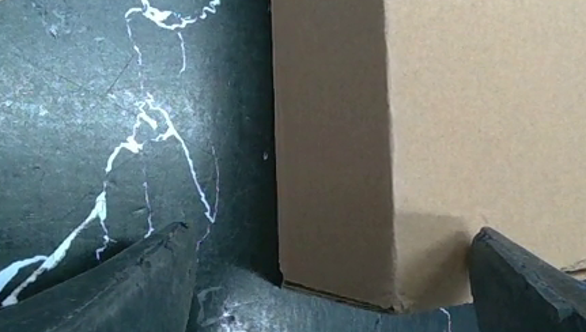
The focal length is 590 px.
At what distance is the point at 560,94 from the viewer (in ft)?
0.539

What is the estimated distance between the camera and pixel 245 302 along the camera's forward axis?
18.3 centimetres

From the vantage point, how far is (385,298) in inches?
5.43

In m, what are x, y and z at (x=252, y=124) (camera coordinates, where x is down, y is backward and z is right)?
(-0.013, -0.187, -0.012)

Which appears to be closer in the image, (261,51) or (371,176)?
(371,176)

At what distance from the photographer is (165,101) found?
6.86 inches

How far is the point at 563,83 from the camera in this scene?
0.165 metres

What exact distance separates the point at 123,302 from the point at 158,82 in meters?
0.085

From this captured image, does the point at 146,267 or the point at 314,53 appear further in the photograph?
the point at 314,53

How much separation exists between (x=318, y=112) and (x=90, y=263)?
74 mm

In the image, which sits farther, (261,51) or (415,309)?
(261,51)

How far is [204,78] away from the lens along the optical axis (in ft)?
0.591

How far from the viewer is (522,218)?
0.154 m

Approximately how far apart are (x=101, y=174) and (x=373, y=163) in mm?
75

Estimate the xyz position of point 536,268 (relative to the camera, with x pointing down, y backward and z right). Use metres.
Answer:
(0.019, -0.108, 0.046)

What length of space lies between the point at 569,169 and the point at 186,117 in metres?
0.113

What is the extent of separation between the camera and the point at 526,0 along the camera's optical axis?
15.9 centimetres

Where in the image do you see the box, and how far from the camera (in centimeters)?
(535,42), 16.0 centimeters
